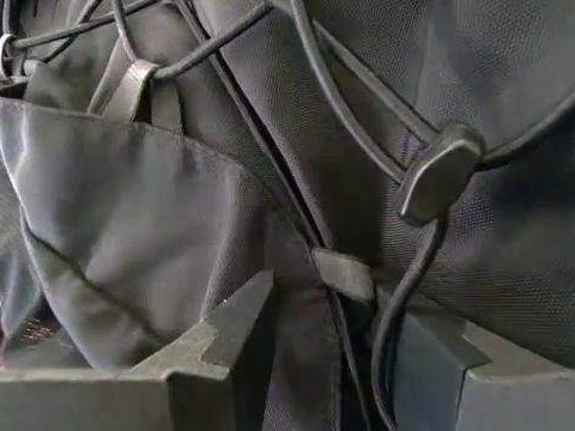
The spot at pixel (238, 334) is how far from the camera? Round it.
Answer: Close to 3 in.
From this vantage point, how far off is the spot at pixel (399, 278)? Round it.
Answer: Close to 4 in.
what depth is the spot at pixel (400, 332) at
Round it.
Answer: Depth: 3 in.
